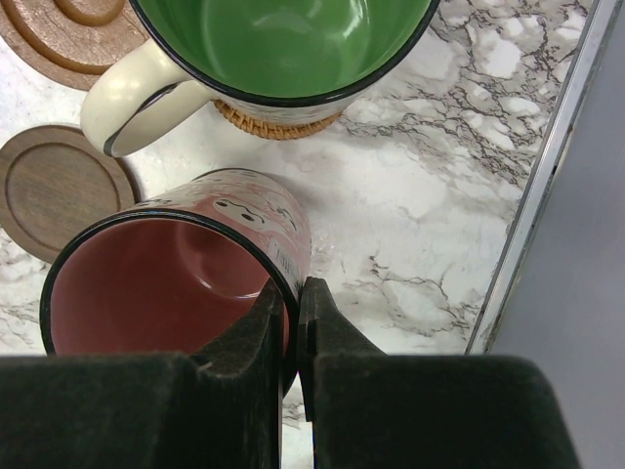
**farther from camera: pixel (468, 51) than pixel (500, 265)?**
no

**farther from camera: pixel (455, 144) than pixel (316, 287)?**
yes

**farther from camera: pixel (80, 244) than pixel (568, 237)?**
no

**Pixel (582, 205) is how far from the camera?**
263mm

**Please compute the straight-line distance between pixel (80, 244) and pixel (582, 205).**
297mm

